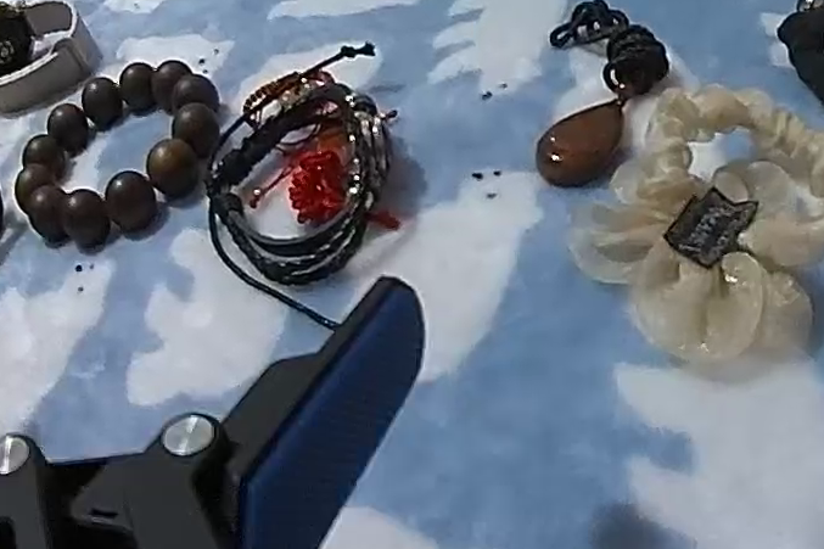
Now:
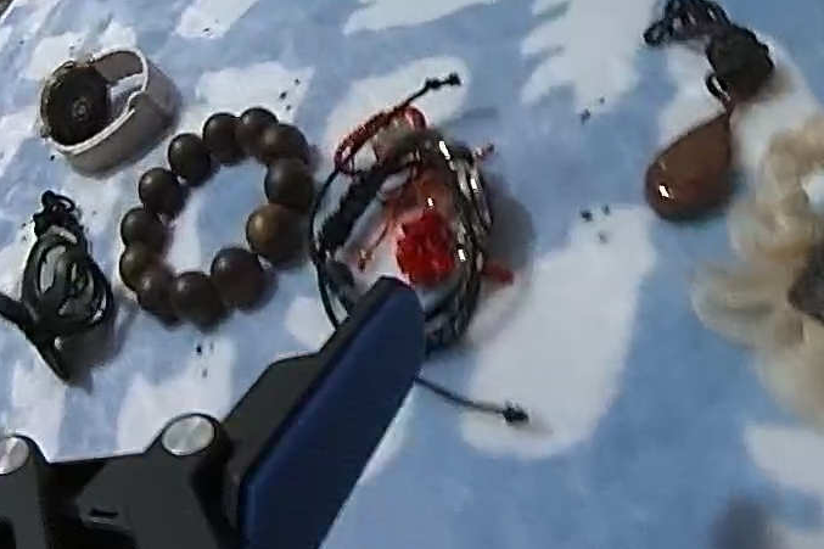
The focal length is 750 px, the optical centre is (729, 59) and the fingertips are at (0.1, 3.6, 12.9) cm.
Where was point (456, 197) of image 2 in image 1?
[356, 144]
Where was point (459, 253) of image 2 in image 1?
[350, 191]
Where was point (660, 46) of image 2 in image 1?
[563, 48]
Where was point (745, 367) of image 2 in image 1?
[618, 309]
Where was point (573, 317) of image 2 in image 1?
[453, 262]
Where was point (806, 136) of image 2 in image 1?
[694, 101]
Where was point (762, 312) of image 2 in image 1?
[638, 251]
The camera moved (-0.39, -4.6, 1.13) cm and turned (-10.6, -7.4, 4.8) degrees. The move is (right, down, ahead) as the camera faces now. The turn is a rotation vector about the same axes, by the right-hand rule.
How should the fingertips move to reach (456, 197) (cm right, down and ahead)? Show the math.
In image 1: (356, 144)
Lens distortion: large, but it mostly cancels out here
Corrected for the turn = (356, 144) rotated by (10.6, 7.4, -4.8) degrees = (474, 29)
Shift in y = 29 - 197 = -168 px
Pixels from centre = 29 - 59 = -30 px
Depth = (focal length · move down - pixels from centre · move ahead) / shift = (750 · (-4.6) - (-30) · 1.13) / (-168) = (-3450 - (-33.9)) / (-168) = -3416.1 / (-168) = 20.3 cm
Right of the camera ≈ -7.9 cm
Down from the camera ≈ 4.0 cm
From the fingertips = (right, down, depth) - fingertips = (-7.9, 4.0, 20.3) - (0.1, 3.6, 12.9) = (-8.0, 0.4, 7.4) cm
Is that point where the fingertips would close? no
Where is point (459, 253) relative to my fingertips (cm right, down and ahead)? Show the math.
In image 1: (350, 191)
Lens distortion: large, but it mostly cancels out here
Corrected for the turn = (350, 191) rotated by (10.6, 7.4, -4.8) degrees = (476, 73)
Shift in y = 73 - 253 = -180 px
Pixels from centre = 73 - 59 = 14 px
Depth = (focal length · move down - pixels from centre · move ahead) / shift = (750 · (-4.6) - 14 · 1.13) / (-180) = (-3450 - 15.82) / (-180) = -3465.82 / (-180) = 19.3 cm
Right of the camera ≈ -7.5 cm
Down from the camera ≈ 5.4 cm
From the fingertips = (right, down, depth) - fingertips = (-7.5, 5.4, 19.3) - (0.1, 3.6, 12.9) = (-7.6, 1.8, 6.4) cm
Is that point where the fingertips would close? no
